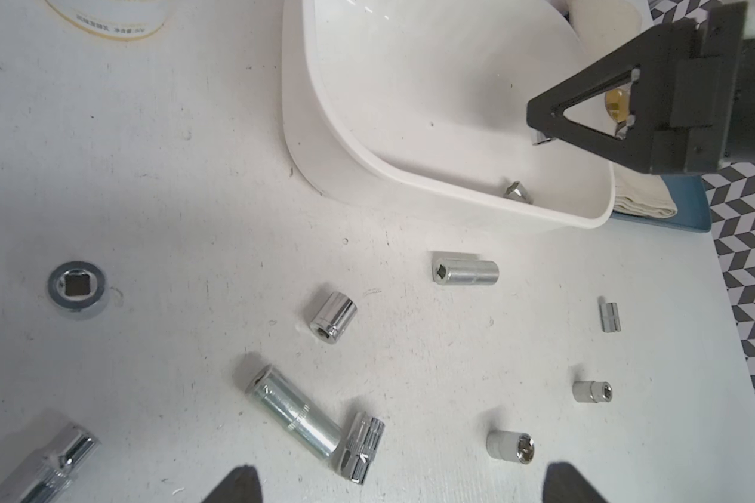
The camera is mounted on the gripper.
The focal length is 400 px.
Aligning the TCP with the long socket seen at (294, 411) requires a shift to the left.
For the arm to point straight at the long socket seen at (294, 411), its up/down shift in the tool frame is 0.060 m down.
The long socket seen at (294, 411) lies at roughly 0.182 m from the camera.
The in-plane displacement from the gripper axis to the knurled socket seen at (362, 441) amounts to 0.005 m to the left and 0.086 m down.
